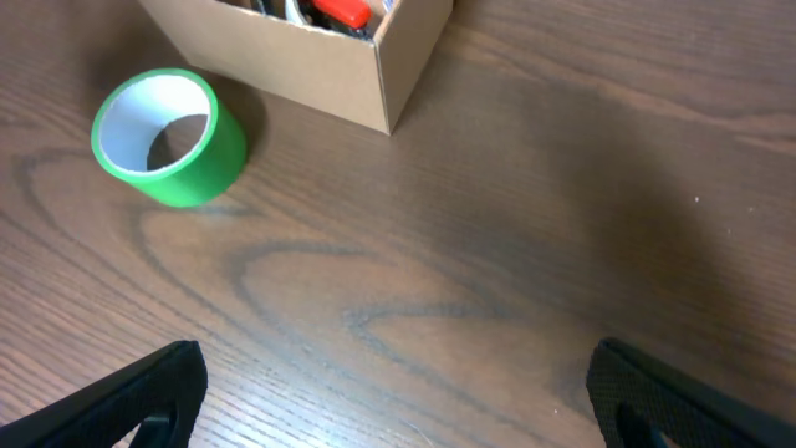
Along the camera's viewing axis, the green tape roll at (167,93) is 30.2 centimeters out.
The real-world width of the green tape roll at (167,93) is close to 9.9 centimeters.
